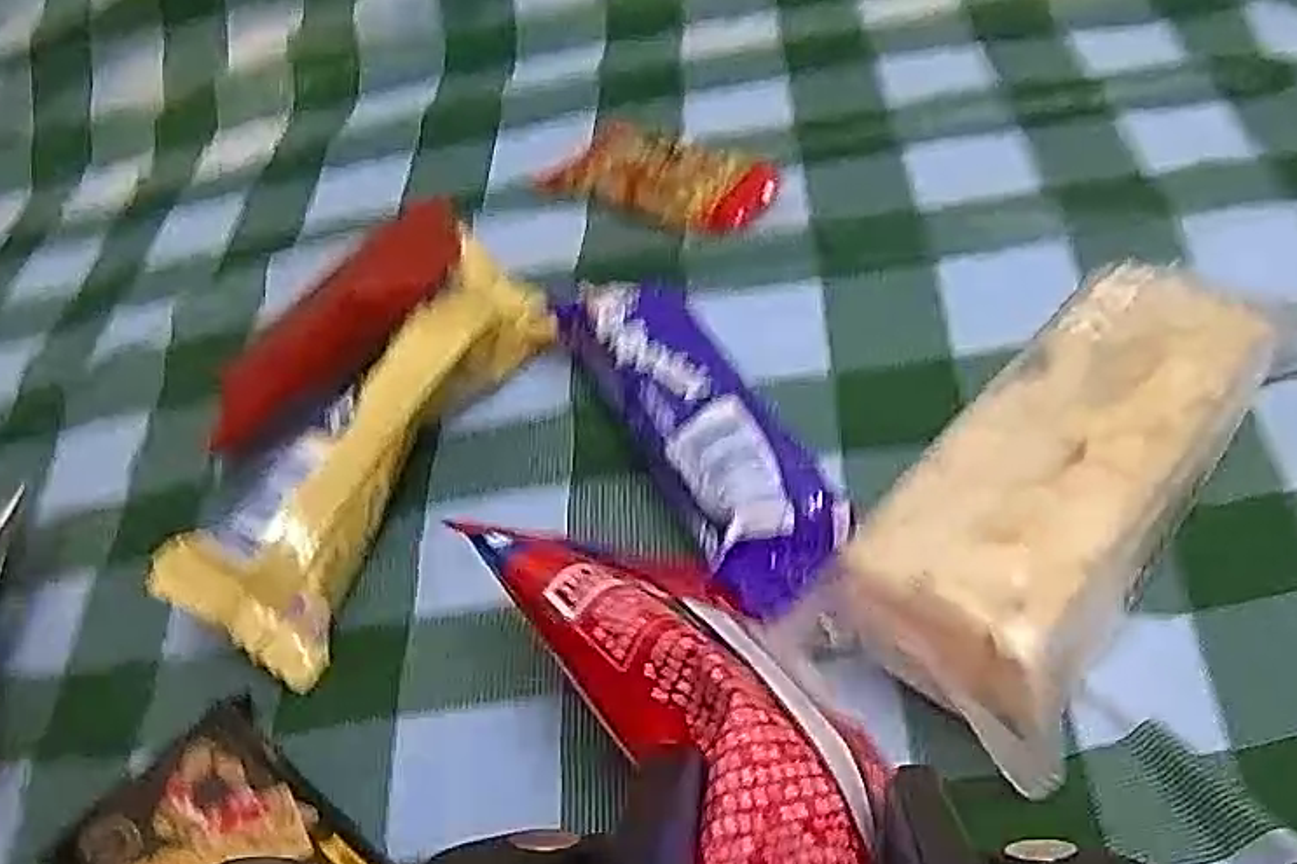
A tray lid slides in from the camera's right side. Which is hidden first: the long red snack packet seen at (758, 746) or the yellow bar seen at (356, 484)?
The long red snack packet.
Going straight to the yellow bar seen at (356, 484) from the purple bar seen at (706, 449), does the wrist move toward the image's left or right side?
Left.
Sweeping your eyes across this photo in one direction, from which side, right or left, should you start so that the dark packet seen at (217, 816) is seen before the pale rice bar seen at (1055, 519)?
Left.
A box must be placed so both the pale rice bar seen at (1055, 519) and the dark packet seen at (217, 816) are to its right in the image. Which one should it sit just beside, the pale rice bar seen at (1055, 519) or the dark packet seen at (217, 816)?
The dark packet.
